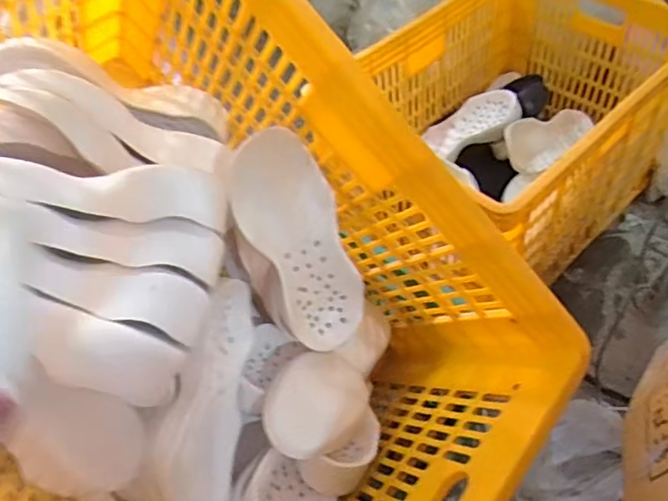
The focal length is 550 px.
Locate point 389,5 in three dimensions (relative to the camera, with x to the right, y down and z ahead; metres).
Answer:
(0.147, -0.647, 1.460)

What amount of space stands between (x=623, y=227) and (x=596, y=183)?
0.288 metres

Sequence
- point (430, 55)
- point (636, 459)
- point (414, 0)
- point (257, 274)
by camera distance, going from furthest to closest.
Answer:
point (414, 0) → point (430, 55) → point (257, 274) → point (636, 459)

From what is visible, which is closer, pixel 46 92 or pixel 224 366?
pixel 46 92

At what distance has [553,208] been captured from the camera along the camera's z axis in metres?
0.912

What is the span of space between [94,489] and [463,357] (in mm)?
454

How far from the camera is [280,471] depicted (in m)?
0.681

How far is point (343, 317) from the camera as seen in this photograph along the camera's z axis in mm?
694

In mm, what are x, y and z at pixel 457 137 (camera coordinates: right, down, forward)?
(282, -255, 1246)

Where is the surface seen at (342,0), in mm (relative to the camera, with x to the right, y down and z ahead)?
(27, -755, 1673)

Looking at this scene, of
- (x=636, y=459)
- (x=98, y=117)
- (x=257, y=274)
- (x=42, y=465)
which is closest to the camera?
(x=636, y=459)

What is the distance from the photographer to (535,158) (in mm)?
1205

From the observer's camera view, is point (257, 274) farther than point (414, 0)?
No

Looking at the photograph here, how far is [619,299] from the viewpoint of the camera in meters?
1.095

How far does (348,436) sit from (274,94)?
410 mm

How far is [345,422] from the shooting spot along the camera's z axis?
0.663 m

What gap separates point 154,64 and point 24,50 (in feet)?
0.613

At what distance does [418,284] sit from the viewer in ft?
2.323

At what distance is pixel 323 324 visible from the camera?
0.686m

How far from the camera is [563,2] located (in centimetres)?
122.9

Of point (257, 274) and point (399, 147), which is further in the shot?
point (257, 274)

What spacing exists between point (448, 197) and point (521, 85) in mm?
868

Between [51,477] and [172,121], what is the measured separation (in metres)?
0.412
